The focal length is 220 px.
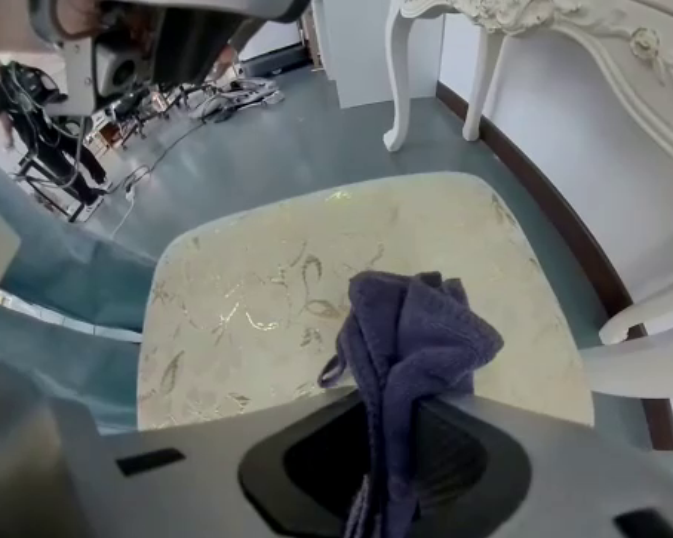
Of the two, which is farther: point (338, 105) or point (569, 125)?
point (338, 105)

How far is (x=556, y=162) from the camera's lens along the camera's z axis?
1.507 ft

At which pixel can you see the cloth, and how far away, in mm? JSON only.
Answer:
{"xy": [409, 332], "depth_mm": 94}

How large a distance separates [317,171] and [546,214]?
2.971 ft

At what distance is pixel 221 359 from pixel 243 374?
20 mm

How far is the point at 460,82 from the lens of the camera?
2.681 feet

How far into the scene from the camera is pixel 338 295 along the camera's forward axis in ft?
0.454

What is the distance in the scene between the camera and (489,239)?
0.432 feet

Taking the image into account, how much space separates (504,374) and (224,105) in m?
2.157

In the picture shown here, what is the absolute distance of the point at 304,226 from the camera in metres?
0.173

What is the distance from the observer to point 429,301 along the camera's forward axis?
0.314 feet

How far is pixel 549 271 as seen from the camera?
480 millimetres

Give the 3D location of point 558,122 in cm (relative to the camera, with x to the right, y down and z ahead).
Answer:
(65.6, -48.0, 40.0)

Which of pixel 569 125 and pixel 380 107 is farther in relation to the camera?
pixel 380 107

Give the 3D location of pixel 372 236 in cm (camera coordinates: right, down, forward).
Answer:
(2.5, -2.3, 15.3)

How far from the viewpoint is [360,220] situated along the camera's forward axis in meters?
0.163

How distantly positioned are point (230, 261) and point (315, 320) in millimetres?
89

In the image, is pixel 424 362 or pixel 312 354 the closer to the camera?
pixel 424 362
